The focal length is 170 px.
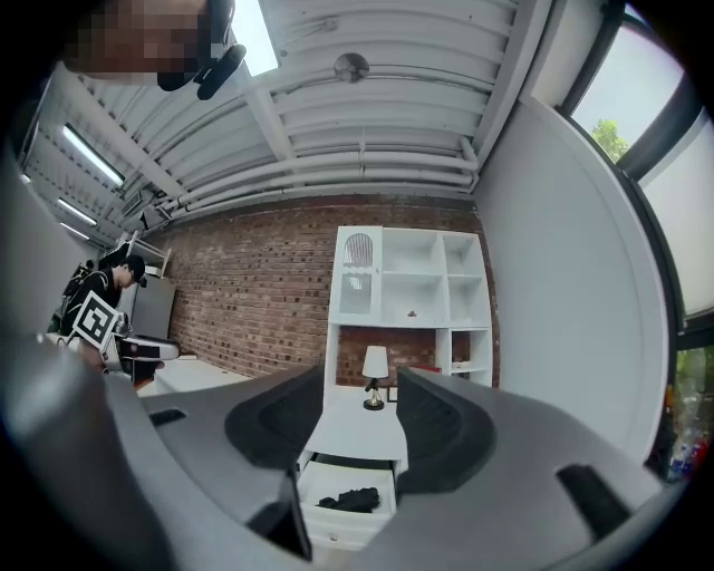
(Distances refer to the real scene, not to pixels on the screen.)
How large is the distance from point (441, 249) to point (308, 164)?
1.295 m

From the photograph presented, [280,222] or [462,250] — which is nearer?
[462,250]

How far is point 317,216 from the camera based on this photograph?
1.600m

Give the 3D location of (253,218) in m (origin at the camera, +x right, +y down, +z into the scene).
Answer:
(-1.239, -0.781, 1.700)

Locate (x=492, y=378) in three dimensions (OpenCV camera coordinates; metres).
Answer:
(1.073, 0.761, 1.054)

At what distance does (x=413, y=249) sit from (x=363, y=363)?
96.4cm

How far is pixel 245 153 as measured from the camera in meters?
1.405

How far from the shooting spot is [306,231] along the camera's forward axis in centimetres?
155.7

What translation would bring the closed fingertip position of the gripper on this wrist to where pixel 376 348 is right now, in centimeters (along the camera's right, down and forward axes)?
(10.5, 32.9, 86.7)

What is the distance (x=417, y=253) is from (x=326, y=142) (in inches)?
57.17

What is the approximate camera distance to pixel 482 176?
4.348 feet

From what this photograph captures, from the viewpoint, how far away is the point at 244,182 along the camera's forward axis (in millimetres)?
1514

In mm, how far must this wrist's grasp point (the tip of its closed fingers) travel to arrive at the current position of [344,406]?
1055

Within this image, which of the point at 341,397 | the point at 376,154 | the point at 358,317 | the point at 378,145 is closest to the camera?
the point at 358,317

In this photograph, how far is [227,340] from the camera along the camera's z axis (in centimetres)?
131.0

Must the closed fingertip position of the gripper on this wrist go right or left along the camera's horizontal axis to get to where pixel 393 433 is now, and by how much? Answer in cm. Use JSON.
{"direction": "right", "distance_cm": 15.9}

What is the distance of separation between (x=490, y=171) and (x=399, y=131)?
944 mm

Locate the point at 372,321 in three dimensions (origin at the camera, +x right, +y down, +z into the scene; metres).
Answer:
(0.067, 0.208, 0.937)

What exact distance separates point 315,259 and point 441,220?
1246mm

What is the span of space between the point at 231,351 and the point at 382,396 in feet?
4.494

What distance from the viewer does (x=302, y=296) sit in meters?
1.366

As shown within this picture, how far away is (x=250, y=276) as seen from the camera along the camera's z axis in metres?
1.474

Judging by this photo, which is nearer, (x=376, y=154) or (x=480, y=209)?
(x=376, y=154)

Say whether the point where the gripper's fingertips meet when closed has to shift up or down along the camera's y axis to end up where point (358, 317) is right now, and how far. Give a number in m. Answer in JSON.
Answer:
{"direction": "down", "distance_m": 0.132}

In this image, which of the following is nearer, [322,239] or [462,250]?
[462,250]

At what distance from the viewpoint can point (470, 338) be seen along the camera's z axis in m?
1.073

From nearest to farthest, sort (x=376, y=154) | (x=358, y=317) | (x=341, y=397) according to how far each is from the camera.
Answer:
1. (x=358, y=317)
2. (x=341, y=397)
3. (x=376, y=154)
